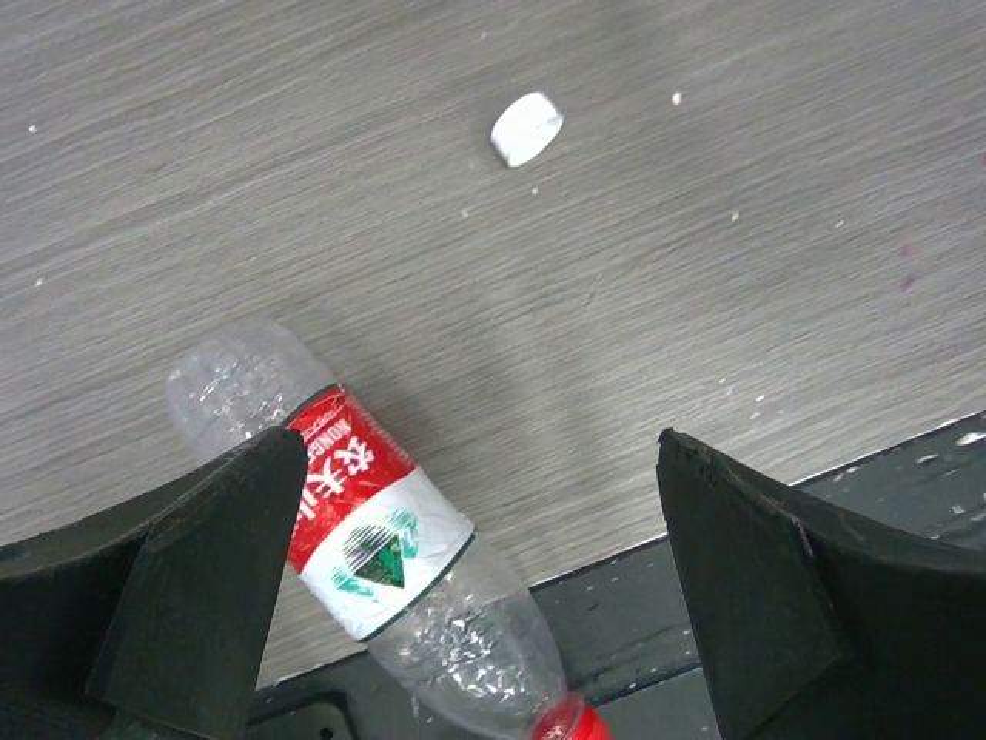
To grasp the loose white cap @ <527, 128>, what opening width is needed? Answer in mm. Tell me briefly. The loose white cap @ <527, 128> is roughly 33 mm across.
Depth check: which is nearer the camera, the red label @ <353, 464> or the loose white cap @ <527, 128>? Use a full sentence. Of the red label @ <353, 464> and the loose white cap @ <527, 128>, nearest the camera position is the red label.
